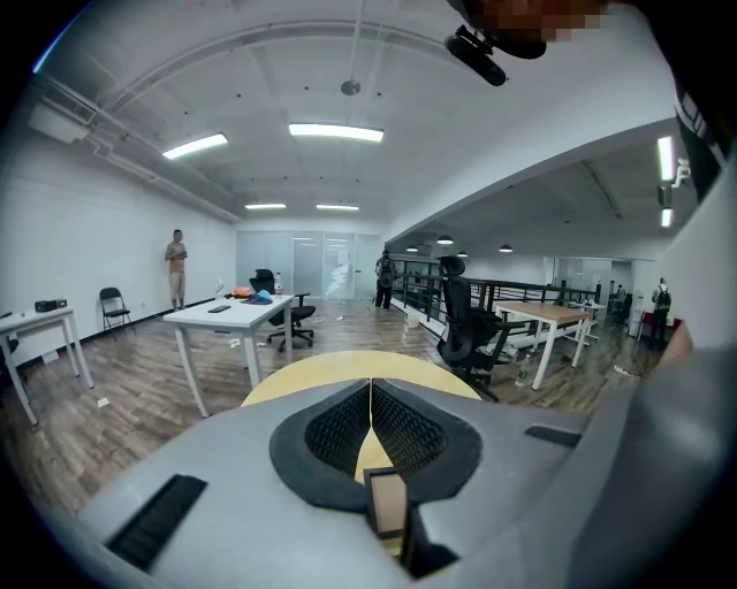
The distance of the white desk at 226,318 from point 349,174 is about 4.97 m.
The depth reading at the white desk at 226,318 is 0.80 m.
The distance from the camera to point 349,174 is 4.30 m.
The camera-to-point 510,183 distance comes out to 1.47 m.
